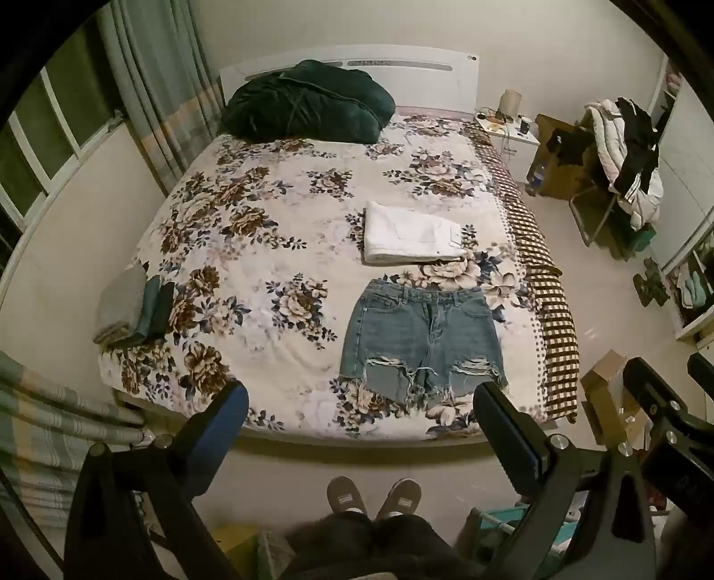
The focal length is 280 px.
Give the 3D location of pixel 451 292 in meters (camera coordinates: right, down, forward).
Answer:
(0.288, -0.029, 0.814)

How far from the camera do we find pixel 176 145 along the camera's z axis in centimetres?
127.3

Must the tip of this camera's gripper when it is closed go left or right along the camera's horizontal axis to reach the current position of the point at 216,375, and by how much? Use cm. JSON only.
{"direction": "left", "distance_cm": 44.1}

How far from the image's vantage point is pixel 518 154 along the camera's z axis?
1.561m

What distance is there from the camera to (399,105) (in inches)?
63.15

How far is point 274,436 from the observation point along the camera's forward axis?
71.9cm

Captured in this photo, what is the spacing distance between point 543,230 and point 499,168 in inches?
31.25

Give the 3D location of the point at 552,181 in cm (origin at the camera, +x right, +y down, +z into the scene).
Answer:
(156.6, -96.2, 163.9)

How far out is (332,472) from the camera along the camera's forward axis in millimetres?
984

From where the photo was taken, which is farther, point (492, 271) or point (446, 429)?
point (492, 271)

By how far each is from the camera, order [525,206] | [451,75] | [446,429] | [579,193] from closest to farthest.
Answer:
[446,429]
[525,206]
[451,75]
[579,193]

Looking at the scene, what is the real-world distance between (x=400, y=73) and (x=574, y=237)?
1.762 meters

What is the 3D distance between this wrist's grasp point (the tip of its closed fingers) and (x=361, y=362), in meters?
0.623

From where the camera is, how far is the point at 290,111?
118.4 cm

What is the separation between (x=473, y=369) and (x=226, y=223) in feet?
3.492

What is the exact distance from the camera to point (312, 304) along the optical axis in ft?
2.716

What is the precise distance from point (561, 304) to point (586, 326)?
0.861 meters

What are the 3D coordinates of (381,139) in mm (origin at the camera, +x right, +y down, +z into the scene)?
(128, -894, 1322)

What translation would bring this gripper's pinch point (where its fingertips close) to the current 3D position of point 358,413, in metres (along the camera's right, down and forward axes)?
(0.001, 0.266, 0.563)

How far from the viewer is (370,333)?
76.9 cm

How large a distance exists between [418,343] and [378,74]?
181.2 centimetres

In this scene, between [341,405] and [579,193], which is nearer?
[341,405]

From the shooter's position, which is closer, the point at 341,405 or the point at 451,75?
the point at 341,405

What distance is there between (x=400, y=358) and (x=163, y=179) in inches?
68.13

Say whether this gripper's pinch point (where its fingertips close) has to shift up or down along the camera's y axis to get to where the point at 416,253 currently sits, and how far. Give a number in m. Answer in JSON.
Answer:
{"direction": "up", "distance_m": 0.188}

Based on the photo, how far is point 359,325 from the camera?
78.1 cm

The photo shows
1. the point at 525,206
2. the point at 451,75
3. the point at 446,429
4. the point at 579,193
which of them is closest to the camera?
the point at 446,429
